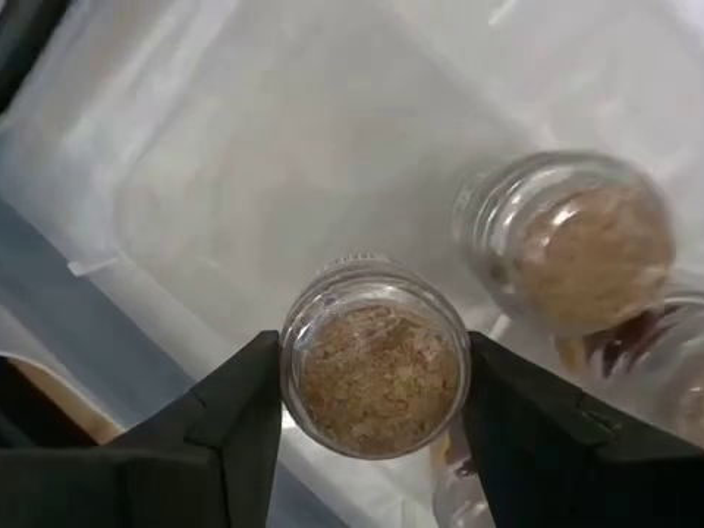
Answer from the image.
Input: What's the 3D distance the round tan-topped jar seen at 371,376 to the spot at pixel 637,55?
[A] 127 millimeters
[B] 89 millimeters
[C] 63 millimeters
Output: A
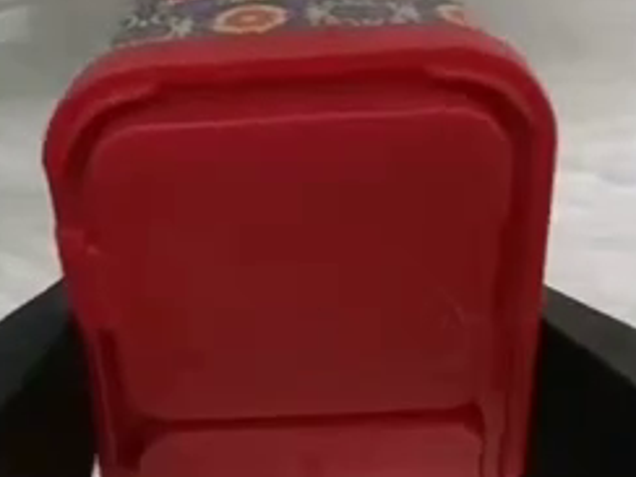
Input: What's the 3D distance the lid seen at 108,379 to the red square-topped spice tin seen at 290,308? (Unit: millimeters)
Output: 20 millimeters.
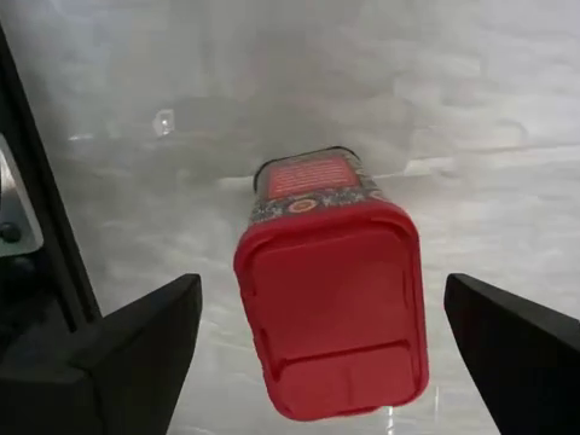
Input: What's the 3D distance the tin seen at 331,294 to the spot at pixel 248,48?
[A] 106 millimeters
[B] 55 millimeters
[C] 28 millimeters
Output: A
